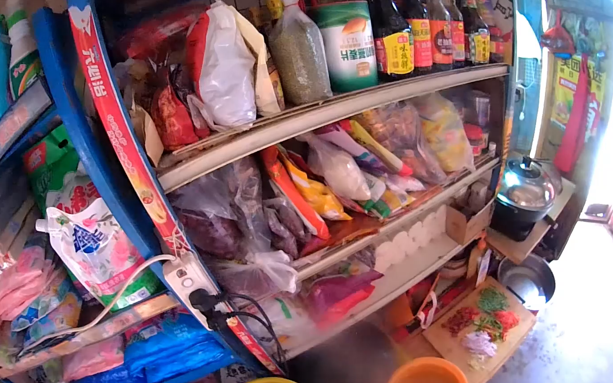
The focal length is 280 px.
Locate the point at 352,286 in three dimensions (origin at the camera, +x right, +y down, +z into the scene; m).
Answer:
(0.134, 0.274, 0.760)

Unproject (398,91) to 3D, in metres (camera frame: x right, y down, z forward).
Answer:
(0.171, -0.191, 0.473)

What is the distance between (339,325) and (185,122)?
69.9cm

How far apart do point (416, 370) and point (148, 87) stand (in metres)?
0.97

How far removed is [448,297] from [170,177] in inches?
49.81

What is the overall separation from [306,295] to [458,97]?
80.3 centimetres

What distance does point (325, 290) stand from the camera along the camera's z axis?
73.0 centimetres

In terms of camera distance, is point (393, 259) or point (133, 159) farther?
point (393, 259)

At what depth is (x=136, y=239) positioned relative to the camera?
348mm

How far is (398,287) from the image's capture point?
82.7 centimetres

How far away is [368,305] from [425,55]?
719 millimetres

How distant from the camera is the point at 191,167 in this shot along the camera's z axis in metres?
0.37

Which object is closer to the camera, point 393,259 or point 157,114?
point 157,114

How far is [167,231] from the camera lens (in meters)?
0.37

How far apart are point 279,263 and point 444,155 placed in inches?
20.84

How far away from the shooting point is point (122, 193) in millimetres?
325

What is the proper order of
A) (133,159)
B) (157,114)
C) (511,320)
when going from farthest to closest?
1. (511,320)
2. (157,114)
3. (133,159)

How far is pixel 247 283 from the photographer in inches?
19.07

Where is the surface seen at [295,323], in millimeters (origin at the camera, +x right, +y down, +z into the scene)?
(-34, 376, 724)

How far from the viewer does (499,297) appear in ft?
3.06

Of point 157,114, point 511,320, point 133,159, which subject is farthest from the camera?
point 511,320

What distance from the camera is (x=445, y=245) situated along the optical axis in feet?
3.15
